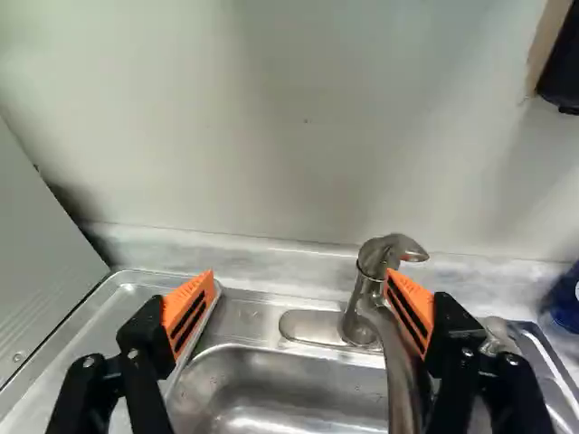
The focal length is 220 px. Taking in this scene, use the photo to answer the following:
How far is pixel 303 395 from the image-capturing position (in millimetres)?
392

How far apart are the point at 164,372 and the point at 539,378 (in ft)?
1.598

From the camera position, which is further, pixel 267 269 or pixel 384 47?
pixel 267 269

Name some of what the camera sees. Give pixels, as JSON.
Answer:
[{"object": "faucet", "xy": [366, 307]}]

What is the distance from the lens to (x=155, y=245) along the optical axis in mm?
421

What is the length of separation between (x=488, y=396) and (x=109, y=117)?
479 millimetres

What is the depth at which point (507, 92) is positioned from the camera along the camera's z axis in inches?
8.97

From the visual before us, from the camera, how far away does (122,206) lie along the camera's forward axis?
1.338 ft

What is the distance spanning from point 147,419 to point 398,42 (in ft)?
1.101

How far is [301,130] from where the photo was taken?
28.3 cm

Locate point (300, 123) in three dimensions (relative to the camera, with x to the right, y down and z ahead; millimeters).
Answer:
(4, -133, 278)

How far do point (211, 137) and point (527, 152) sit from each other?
16.25 inches

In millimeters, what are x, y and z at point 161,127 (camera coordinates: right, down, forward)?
(-192, -141, 305)

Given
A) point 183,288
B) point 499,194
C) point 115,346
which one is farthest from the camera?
point 115,346

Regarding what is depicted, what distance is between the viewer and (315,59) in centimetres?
23.5

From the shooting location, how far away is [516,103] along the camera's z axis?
232 mm

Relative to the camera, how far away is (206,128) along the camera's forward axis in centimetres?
29.8

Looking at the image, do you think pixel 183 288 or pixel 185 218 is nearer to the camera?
pixel 183 288
